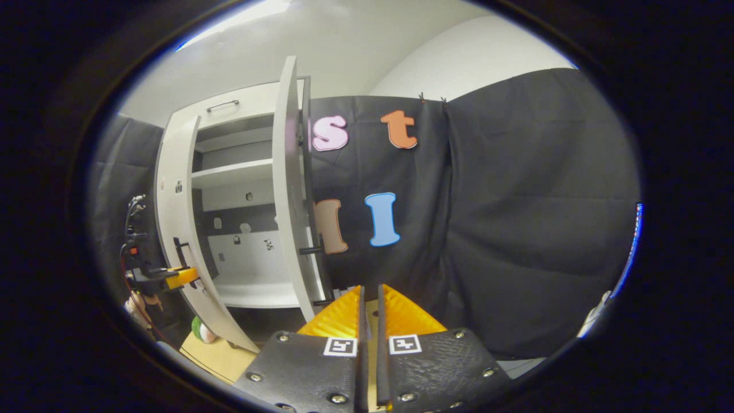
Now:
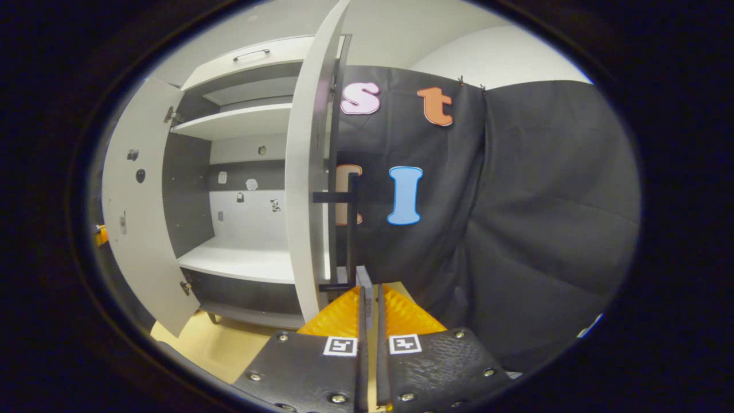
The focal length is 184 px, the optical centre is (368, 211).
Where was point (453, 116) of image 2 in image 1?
[417, 136]
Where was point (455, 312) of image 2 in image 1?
[452, 313]
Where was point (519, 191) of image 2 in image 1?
[489, 197]
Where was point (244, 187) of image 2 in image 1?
[239, 230]
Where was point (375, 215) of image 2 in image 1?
[359, 241]
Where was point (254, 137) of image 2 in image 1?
[240, 185]
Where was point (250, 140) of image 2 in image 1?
[237, 187]
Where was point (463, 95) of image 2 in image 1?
[425, 113]
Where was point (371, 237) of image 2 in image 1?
[358, 260]
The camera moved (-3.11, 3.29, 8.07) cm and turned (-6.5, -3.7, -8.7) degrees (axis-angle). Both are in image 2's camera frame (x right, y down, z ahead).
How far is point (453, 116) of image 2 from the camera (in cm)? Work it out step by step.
Same point in image 1: (417, 136)
Lens distortion: too large to triangulate
Estimated depth ≈ 70.3 cm
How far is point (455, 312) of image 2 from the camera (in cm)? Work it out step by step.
Same point in image 1: (452, 313)
Lens distortion: too large to triangulate
Estimated depth ≈ 82.8 cm
